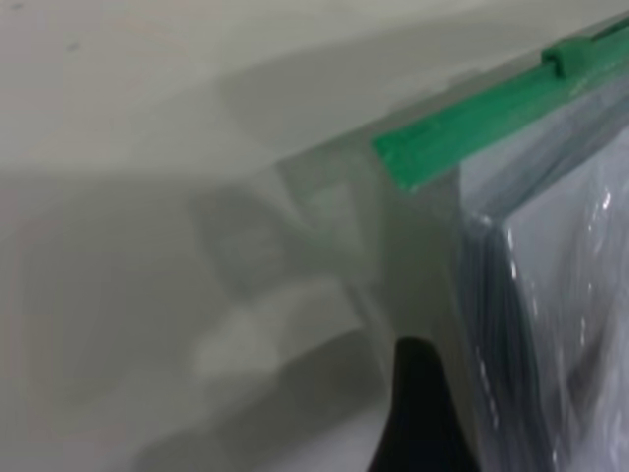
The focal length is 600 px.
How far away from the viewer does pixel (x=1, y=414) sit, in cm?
10.5 cm
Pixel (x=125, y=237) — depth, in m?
0.117 m
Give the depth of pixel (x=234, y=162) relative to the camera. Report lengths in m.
0.129 m
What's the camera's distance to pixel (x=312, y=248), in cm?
13.6 cm
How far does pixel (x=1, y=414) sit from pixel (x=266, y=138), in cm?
7.4 cm
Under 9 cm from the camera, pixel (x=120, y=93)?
no
